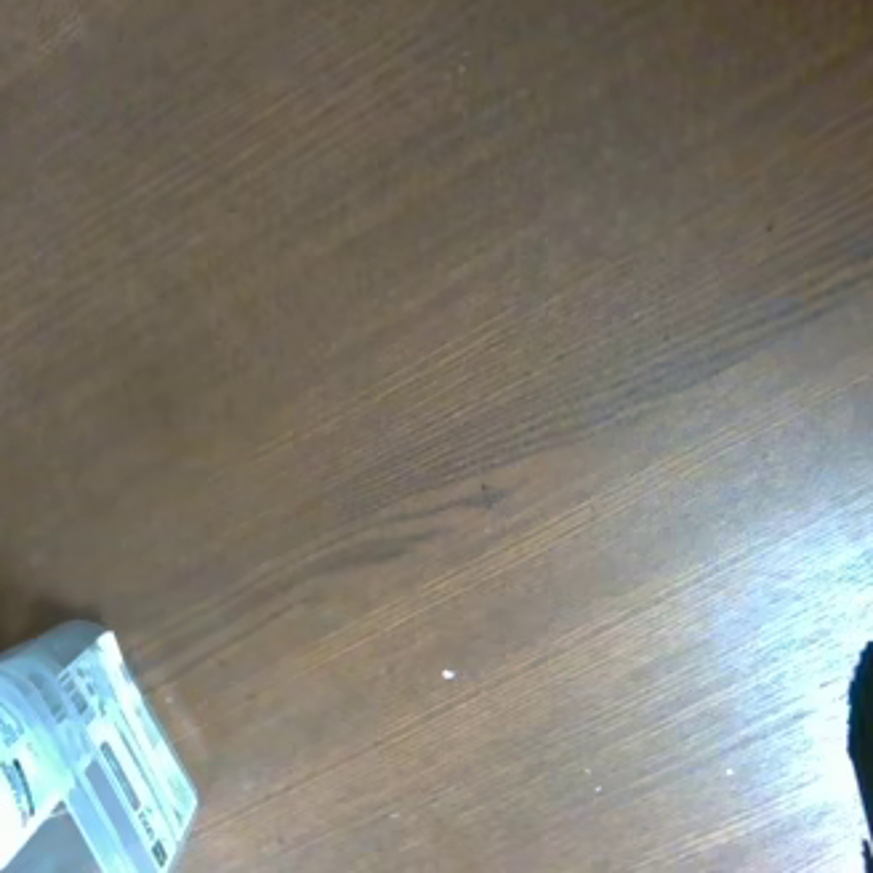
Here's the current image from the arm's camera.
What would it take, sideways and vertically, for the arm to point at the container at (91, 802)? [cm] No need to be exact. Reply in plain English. Getting the TCP in line with the container takes 10 centimeters to the left and 20 centimeters down.
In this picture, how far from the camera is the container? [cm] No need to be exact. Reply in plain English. The depth of the container is 32 centimeters.
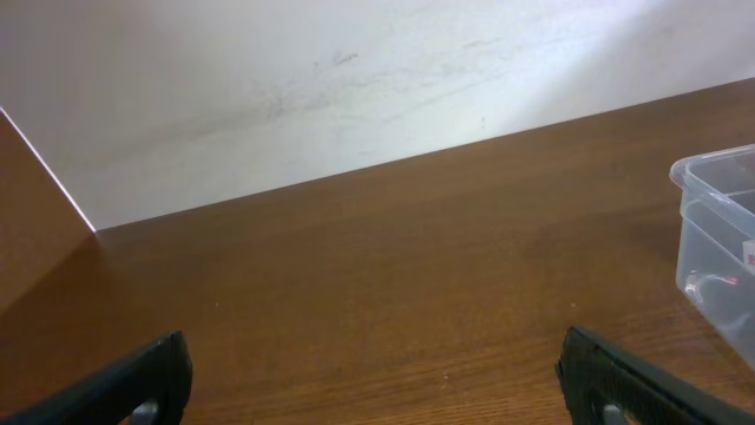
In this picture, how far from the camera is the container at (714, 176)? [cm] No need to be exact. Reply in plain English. The depth of the container is 26 centimeters.
